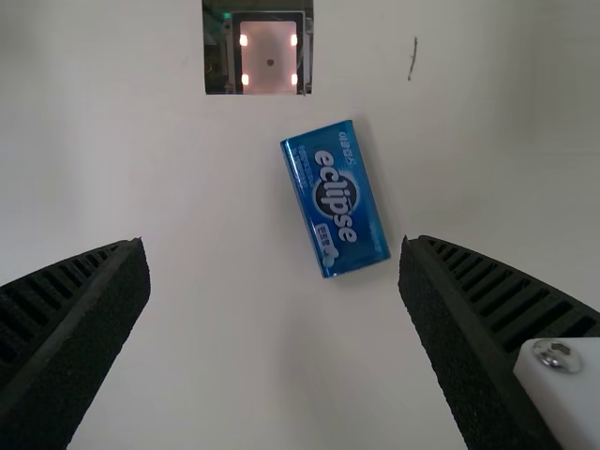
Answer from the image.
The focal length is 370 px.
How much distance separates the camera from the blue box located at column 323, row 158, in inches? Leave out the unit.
7.3
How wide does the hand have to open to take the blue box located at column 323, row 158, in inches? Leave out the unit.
1.4
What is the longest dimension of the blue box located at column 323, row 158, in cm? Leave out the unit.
7.3
